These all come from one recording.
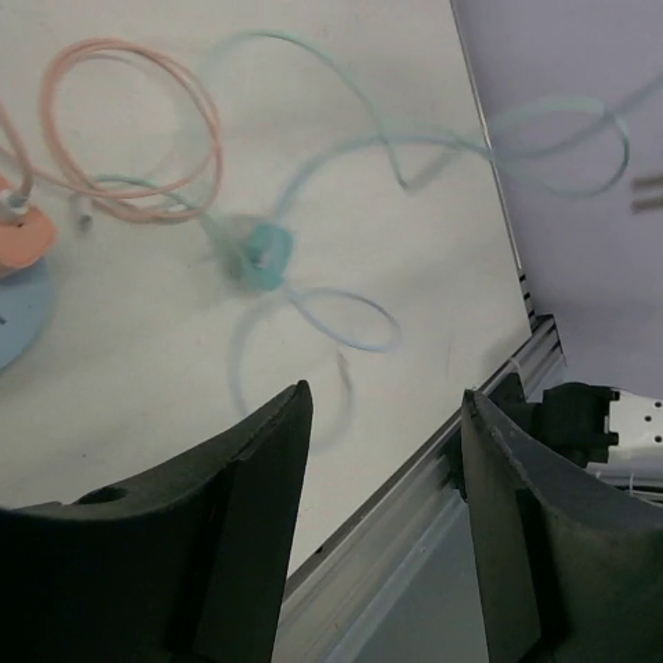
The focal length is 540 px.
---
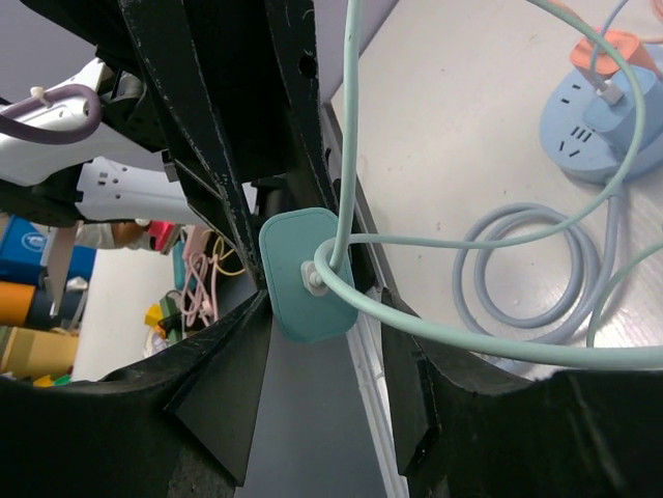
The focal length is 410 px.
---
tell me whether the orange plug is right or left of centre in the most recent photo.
Right.

